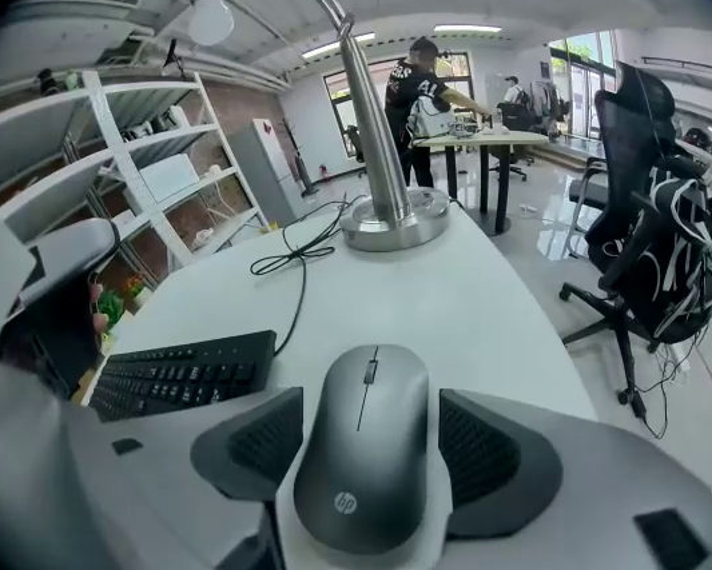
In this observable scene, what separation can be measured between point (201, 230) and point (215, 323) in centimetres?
226.6

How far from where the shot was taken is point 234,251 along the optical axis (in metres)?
0.392

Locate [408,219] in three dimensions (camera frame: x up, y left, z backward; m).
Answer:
(0.075, -0.059, -0.220)

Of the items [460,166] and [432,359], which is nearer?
[432,359]

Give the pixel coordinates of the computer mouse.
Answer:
[368,455]

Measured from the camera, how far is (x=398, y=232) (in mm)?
214

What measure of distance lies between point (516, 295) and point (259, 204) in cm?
309.7

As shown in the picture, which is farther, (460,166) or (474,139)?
(460,166)

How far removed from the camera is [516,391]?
0.089 m

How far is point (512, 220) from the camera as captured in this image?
1.533 meters

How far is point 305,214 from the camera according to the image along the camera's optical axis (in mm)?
3132

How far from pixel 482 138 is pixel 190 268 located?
1.524 m

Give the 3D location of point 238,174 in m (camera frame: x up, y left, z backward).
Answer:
(1.011, 1.080, -1.598)

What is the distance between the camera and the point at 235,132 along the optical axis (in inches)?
78.48

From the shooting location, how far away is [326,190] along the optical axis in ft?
13.887

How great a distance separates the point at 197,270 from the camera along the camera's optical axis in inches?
15.63

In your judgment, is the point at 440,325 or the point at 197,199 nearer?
the point at 440,325

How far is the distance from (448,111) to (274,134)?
232.8 cm
